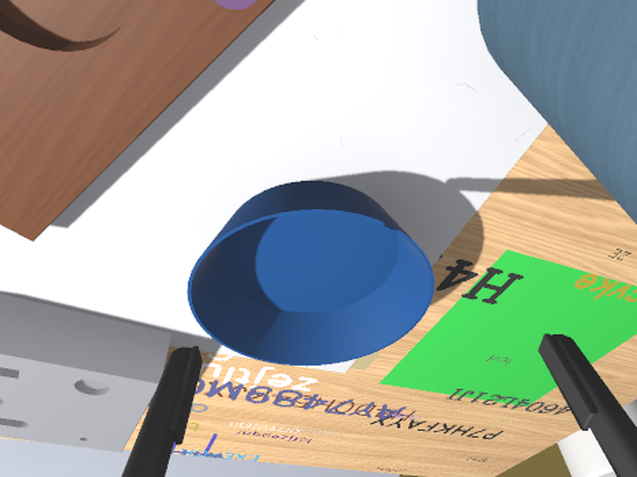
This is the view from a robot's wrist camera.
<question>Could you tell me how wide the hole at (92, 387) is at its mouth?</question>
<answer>1.6 centimetres</answer>
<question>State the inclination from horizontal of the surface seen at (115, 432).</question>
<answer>0°</answer>
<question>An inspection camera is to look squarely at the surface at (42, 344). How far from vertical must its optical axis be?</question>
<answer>90°</answer>
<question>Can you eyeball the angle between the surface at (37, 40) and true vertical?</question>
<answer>4°</answer>
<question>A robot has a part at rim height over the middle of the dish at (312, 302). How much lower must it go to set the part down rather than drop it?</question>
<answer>2.5 centimetres</answer>
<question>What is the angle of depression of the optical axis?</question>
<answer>46°</answer>
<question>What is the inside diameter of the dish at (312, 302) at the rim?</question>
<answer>9.6 centimetres</answer>
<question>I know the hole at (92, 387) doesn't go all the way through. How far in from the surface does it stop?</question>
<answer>0.3 centimetres</answer>
